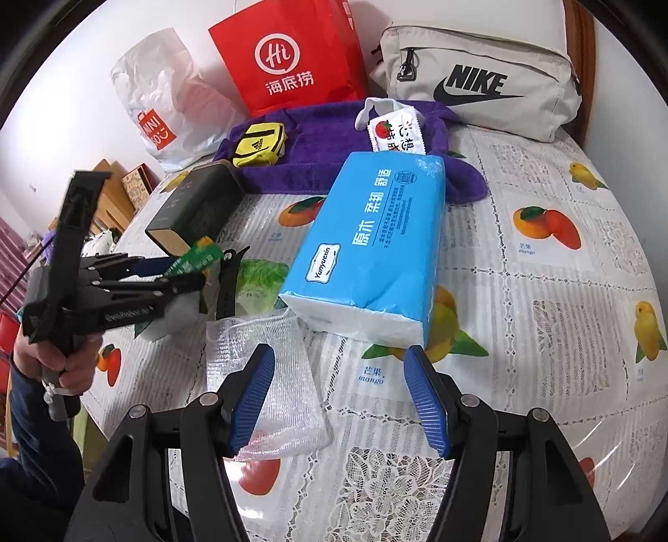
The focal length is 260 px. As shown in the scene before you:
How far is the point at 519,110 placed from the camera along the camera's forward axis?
0.24m

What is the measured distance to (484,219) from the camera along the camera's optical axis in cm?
21.0

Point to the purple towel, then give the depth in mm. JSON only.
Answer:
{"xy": [334, 138], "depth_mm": 348}

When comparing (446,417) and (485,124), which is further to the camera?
(485,124)

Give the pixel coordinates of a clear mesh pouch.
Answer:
(291, 389)

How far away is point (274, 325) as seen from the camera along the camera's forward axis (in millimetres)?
174

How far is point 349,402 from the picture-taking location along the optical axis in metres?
0.16

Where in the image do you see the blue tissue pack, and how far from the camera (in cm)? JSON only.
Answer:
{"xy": [376, 246], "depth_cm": 14.9}

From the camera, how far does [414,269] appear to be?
13.6cm

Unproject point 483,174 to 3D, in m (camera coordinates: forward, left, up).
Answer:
(0.242, -0.165, 0.125)

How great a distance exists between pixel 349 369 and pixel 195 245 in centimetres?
18.2

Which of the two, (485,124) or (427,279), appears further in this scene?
(485,124)

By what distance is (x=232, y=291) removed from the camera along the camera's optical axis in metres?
0.20

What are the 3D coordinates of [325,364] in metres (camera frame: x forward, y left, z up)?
(0.177, 0.010, -0.057)

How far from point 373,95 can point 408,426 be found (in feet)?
1.78

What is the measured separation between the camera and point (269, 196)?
0.999 feet

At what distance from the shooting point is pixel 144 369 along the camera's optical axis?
8.28 inches

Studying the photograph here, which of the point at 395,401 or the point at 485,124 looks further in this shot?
the point at 485,124

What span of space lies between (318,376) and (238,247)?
0.566 ft

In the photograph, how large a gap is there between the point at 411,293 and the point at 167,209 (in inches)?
11.36
